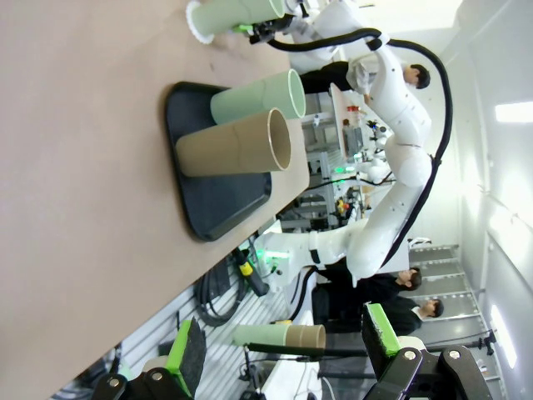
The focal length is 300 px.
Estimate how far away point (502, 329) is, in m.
2.51
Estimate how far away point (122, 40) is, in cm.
33.5
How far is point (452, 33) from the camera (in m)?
3.26
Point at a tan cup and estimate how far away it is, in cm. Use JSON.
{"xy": [251, 145], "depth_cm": 37.5}
